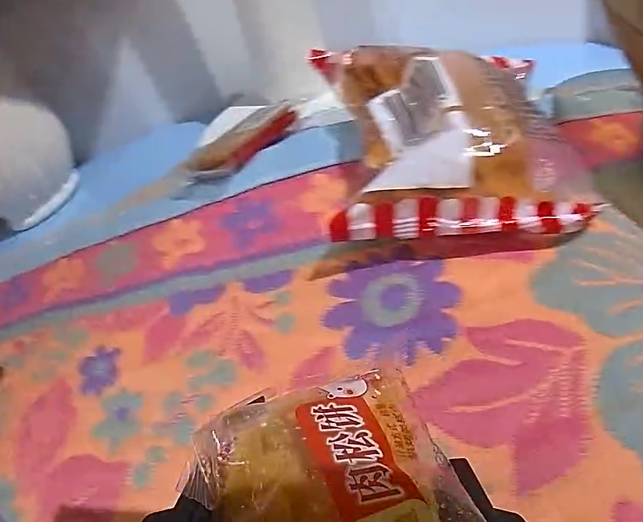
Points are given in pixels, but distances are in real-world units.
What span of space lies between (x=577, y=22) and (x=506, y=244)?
0.39m

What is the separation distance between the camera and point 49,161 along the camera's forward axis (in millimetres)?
426

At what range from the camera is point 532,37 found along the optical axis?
0.44 metres

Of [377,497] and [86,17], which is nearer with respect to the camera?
[377,497]

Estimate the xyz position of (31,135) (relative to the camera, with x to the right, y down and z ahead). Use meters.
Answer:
(-0.284, -0.137, 0.405)

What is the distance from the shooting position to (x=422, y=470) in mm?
82

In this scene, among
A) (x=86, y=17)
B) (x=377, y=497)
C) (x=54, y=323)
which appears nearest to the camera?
(x=377, y=497)

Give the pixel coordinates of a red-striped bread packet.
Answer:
(449,136)

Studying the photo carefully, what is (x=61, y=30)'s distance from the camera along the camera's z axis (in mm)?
388

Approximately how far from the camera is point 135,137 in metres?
0.49

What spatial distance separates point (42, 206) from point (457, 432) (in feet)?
1.48

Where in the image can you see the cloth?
[603, 371]

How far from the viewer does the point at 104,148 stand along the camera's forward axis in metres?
0.49

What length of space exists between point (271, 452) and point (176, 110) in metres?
0.46

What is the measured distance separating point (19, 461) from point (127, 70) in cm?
38.6

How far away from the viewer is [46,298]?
0.987 ft

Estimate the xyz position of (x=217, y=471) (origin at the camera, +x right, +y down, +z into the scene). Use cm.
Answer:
(-2.2, 4.3, 9.0)

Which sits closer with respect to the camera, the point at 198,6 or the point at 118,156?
the point at 198,6

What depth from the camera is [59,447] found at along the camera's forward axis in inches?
7.60
